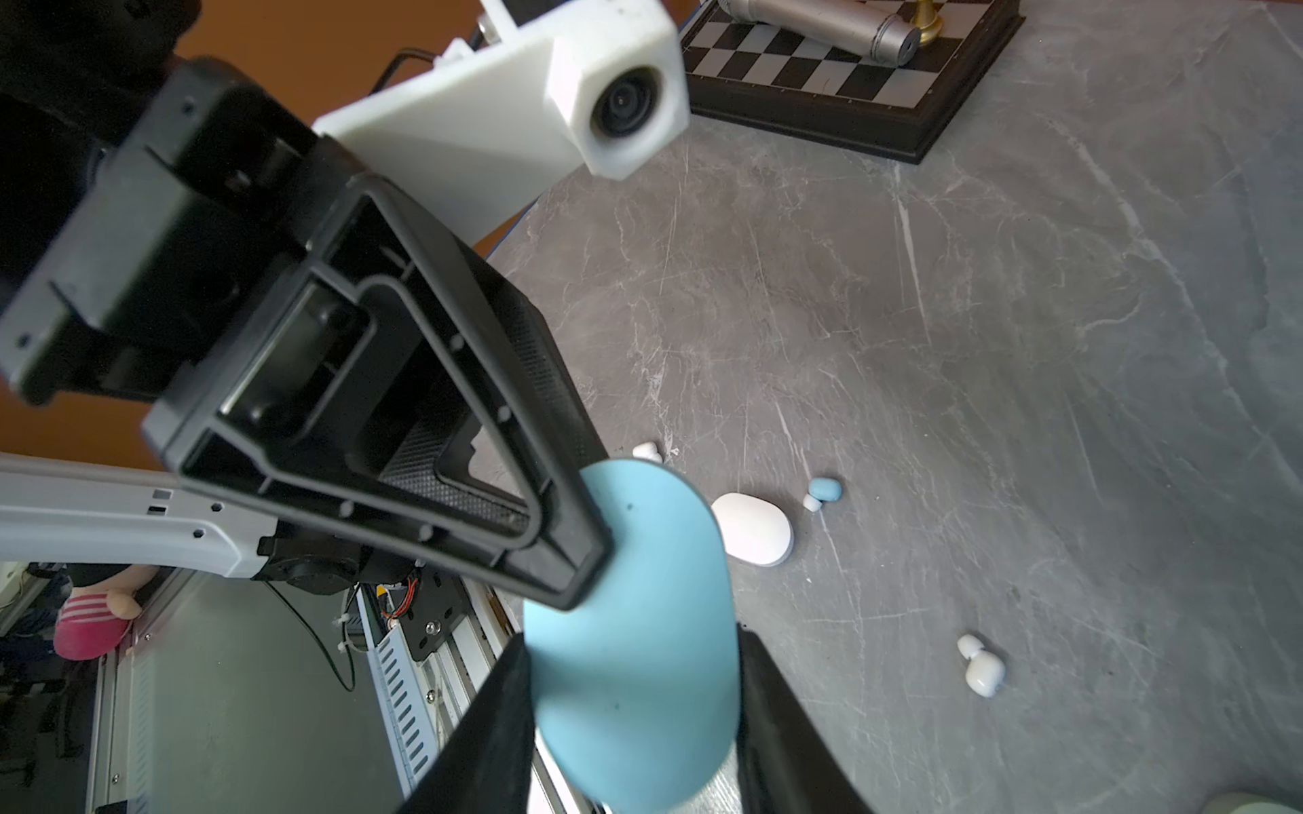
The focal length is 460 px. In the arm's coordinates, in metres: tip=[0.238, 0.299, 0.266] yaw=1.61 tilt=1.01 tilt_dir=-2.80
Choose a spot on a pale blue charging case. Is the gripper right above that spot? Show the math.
Pale blue charging case: pixel (634, 633)
Spot straight below the gripper: (640, 657)
Offset right in the image ~ 0.007 m
Offset up in the image ~ 0.004 m
Image right, in the arm's axes = (cos(yaw), sin(yaw)) = (cos(1.61), sin(1.61)) = (-0.039, 0.999)
Image up, in the arm's axes = (-sin(yaw), cos(yaw)) = (-0.999, -0.039)
Move = offset right * image right + offset up * image up = 0.007 * (-0.039, 0.999) + 0.004 * (-0.999, -0.039) = (-0.004, 0.007) m
Goal = tip + move = (0.238, 0.299) + (-0.004, 0.007) = (0.234, 0.306) m
Distance to move = sqrt((-0.004)**2 + 0.007**2) = 0.008 m
Lined up (within 0.02 m)? 0.008 < 0.02, so yes
